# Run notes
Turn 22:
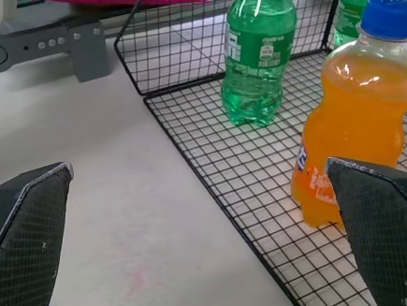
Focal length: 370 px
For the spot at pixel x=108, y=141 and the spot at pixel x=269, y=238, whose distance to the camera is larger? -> the spot at pixel x=108, y=141
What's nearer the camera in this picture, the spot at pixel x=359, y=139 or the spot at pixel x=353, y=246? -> the spot at pixel x=353, y=246
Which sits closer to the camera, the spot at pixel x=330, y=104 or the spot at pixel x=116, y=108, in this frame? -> the spot at pixel x=330, y=104
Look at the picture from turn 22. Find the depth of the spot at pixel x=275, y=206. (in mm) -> 295 mm
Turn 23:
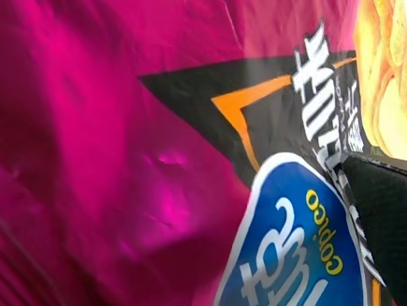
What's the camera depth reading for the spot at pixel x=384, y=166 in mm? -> 87 mm
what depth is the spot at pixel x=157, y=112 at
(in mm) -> 68 mm
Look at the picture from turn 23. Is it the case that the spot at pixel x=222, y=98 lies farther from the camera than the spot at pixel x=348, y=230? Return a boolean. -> false
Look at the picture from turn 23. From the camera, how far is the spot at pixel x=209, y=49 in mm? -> 74 mm
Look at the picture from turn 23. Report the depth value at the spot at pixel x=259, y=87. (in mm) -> 84 mm
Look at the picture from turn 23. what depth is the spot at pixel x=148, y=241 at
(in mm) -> 66 mm
